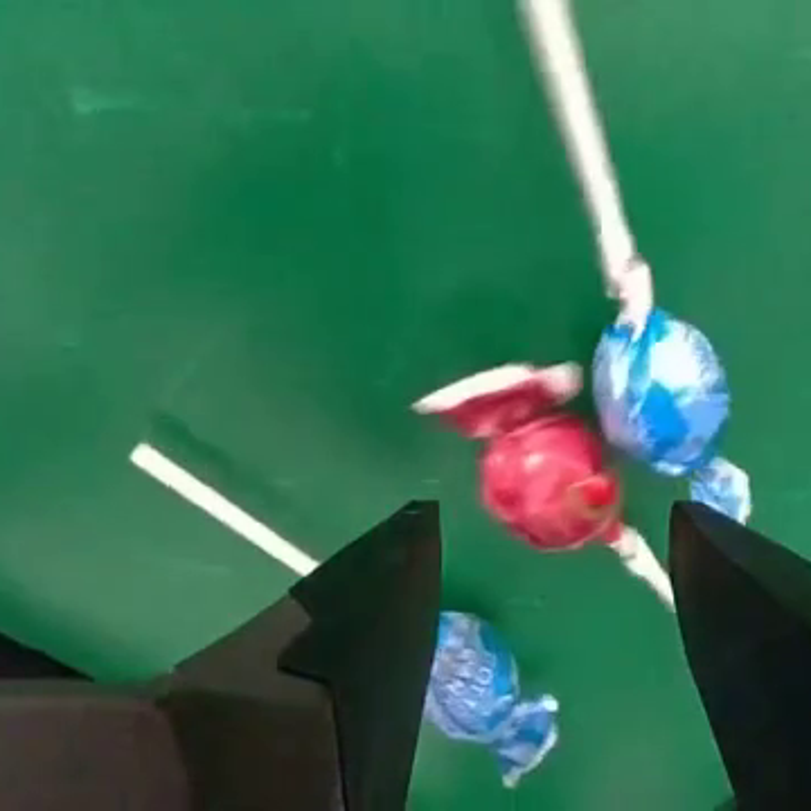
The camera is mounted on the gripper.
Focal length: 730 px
Give the two-axis move, ignoring depth, that centers the gripper on the red-headed lollipop located at (548, 478).
0.2 centimetres left, 0.7 centimetres up
How far away from the viewer does the red-headed lollipop located at (548, 478) sit?
roughly 11.3 centimetres
